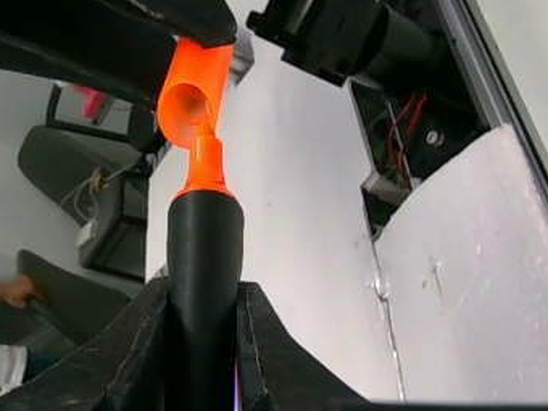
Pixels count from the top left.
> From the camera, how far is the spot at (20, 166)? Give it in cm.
Maybe 274.2 cm.
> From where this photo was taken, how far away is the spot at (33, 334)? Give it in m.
Depth: 2.098 m.
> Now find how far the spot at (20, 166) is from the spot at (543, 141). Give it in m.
About 2.672 m, straight-line.
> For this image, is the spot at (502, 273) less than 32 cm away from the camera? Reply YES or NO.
NO.
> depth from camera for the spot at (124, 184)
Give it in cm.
Around 272.1 cm.
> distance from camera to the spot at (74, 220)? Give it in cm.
Around 291.7 cm.
